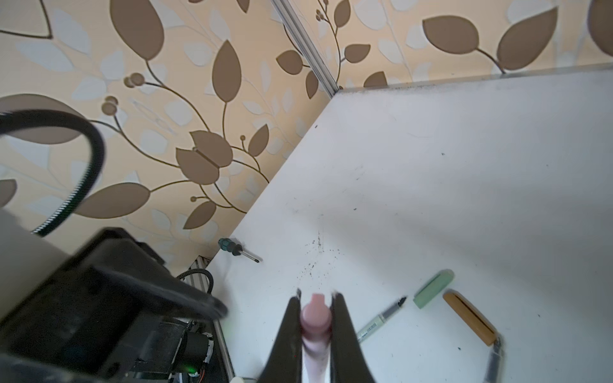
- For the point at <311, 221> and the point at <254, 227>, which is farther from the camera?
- The point at <254, 227>.
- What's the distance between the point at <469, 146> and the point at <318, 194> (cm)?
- 31.5cm.
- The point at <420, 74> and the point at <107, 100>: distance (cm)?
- 76.0cm.
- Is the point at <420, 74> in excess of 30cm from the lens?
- Yes.
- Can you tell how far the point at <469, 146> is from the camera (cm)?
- 36.9cm.
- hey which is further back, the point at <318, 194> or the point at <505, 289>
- The point at <318, 194>.
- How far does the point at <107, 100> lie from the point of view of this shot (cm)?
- 50.0cm.
